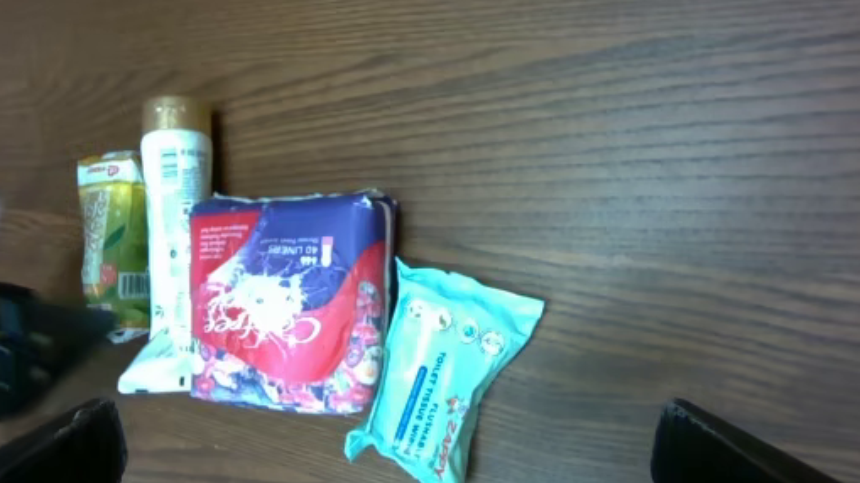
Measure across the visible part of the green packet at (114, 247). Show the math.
Physical span ≈ 13.8 cm
Endpoints: (110, 152), (118, 341)
Apparent span = √((118 - 110)² + (341 - 152)²) = 189 px
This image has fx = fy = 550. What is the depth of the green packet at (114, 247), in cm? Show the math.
Distance = focal length × physical span / apparent span = 550 × 13.8 / 189 = 40.2 cm
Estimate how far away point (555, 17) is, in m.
0.317
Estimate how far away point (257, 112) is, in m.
0.399
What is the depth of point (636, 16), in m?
0.299
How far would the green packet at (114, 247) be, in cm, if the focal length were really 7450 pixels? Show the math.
Distance = focal length × physical span / apparent span = 7450 × 13.8 / 189 = 544.0 cm
